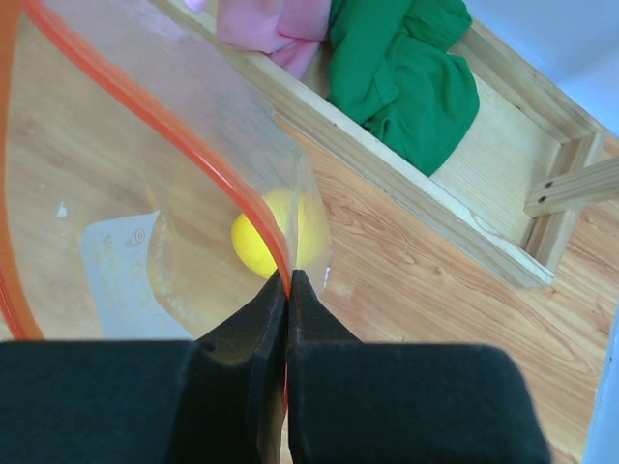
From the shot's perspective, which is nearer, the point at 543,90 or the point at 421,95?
the point at 421,95

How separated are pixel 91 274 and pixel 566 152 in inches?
22.76

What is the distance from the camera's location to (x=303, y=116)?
38.3cm

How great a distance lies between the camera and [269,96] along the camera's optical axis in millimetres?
384

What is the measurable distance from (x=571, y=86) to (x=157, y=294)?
618mm

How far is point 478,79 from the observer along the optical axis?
0.49 m

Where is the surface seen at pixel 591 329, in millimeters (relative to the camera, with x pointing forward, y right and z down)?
(476, 365, 128)

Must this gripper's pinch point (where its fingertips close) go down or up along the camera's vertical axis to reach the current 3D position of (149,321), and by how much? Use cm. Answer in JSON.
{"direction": "down", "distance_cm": 6.3}

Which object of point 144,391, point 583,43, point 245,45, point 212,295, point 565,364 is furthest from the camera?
point 583,43

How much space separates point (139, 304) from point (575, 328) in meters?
0.51

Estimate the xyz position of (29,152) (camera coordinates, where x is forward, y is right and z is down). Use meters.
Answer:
(0.332, -0.247, -0.069)

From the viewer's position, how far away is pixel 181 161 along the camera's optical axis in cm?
36.7

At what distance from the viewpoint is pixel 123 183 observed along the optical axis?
1.147 ft

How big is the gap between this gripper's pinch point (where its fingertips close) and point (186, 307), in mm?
228

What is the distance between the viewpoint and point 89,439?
2.8 cm

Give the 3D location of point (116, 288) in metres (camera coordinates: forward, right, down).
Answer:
(0.331, -0.168, 0.052)

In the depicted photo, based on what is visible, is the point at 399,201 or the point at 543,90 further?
the point at 543,90

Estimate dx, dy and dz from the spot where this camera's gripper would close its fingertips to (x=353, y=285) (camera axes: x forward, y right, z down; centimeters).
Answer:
(24.6, 5.6, 3.9)

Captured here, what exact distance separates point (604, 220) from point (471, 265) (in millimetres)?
240

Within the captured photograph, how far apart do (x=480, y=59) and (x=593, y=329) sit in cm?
37.3

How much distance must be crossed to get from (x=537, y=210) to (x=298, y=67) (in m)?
0.34

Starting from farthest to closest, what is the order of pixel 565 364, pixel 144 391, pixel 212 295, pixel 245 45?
pixel 565 364
pixel 212 295
pixel 245 45
pixel 144 391

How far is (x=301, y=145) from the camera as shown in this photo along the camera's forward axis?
0.41 m

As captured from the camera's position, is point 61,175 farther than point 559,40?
No

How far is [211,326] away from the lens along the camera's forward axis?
0.35 meters

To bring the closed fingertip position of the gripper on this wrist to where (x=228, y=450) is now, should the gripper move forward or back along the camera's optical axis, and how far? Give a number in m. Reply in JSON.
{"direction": "back", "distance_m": 0.099}

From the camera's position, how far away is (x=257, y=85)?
37.8 cm
